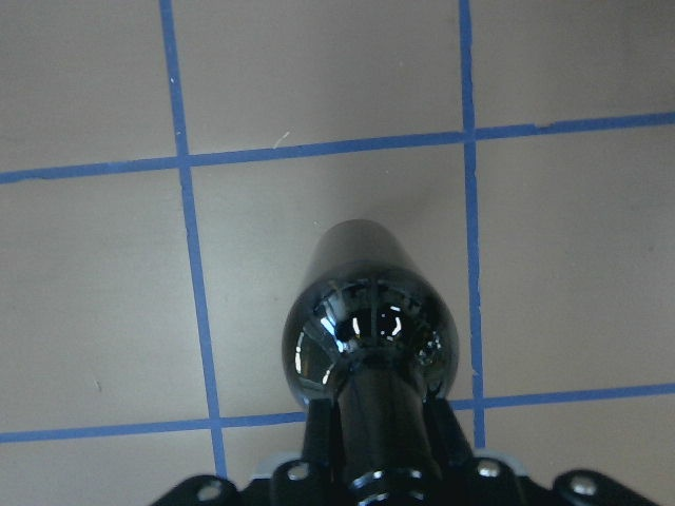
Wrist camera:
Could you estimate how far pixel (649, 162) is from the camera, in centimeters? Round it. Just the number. 41
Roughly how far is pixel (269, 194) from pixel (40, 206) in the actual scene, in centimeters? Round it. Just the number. 20
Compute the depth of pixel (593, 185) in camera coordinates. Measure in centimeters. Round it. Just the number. 41
